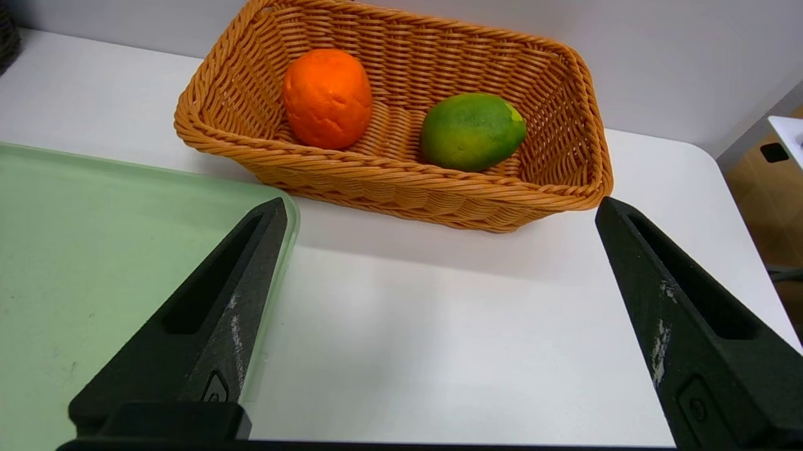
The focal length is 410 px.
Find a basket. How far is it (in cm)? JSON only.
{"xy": [433, 58], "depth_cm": 38.3}
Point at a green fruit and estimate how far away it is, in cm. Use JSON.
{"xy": [475, 127], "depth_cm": 31.7}
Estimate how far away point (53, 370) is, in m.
0.245
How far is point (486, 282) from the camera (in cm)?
32.8
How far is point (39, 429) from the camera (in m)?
0.227
